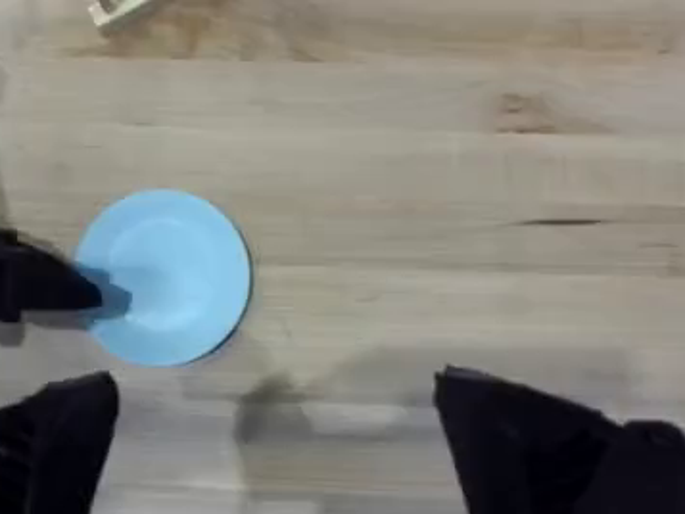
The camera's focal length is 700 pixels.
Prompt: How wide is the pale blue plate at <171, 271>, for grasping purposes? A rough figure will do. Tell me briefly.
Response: Roughly 0.12 m.

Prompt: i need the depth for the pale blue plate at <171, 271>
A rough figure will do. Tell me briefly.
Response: Depth: 0.45 m.

